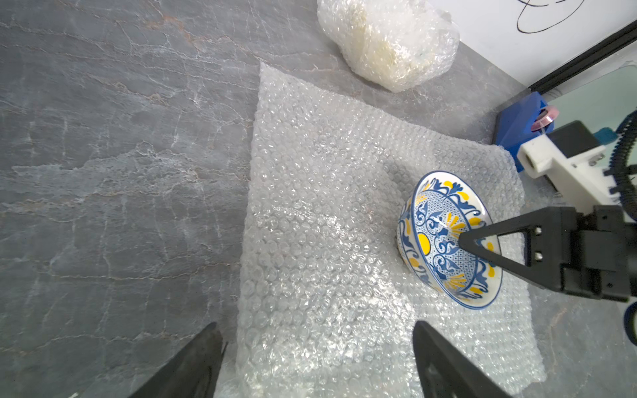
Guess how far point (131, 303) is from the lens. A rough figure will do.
5 inches
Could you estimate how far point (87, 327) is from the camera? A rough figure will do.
5 inches
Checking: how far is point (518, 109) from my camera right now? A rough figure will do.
17 inches
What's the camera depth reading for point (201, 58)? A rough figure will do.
8 inches
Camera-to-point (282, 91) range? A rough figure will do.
9 inches
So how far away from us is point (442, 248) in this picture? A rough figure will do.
9 inches
